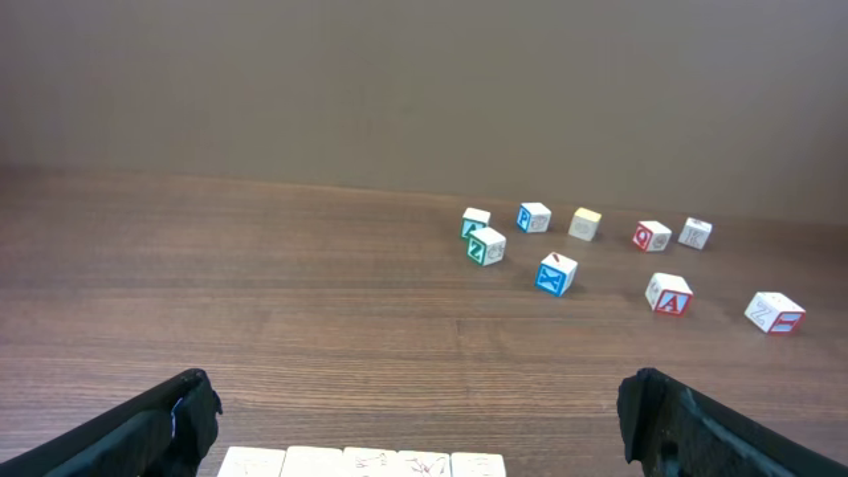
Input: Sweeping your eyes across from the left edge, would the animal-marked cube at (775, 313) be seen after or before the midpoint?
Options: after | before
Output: after
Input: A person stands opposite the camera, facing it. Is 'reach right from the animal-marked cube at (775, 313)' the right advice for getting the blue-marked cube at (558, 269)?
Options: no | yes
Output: yes
